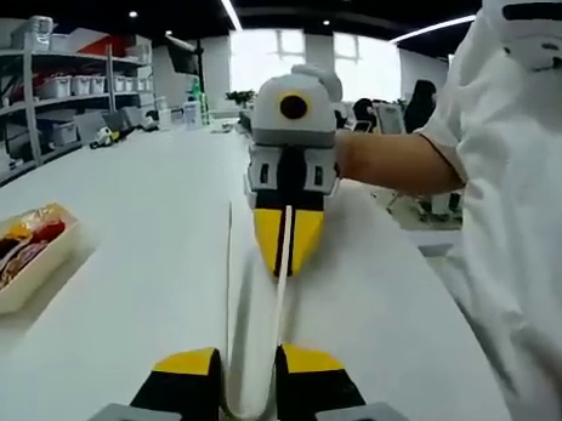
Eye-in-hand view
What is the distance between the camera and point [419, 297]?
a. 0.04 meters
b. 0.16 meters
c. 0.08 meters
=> b
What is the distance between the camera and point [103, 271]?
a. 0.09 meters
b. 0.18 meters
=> b
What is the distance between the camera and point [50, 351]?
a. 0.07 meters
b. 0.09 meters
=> b
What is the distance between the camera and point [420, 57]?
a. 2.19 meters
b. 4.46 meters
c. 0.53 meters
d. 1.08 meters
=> b
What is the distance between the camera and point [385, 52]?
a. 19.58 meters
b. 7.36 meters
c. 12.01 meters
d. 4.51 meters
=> d
